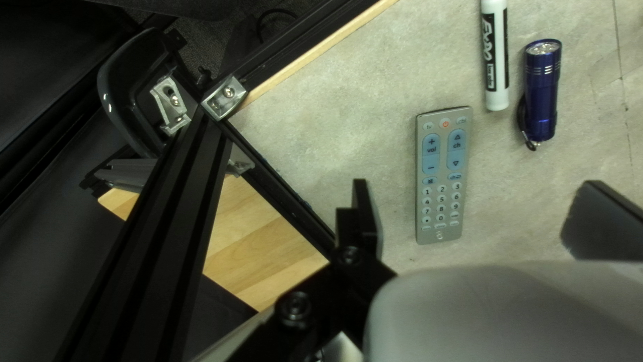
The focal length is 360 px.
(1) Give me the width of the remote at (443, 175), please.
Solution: The remote at (443, 175) measures 48 millimetres across.
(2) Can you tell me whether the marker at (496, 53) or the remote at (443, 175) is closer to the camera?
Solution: Between the remote at (443, 175) and the marker at (496, 53), the nearer to the camera turns out to be the marker.
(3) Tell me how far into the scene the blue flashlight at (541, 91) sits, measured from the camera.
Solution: Seen from the camera, the blue flashlight at (541, 91) lies at a depth of 294 millimetres.
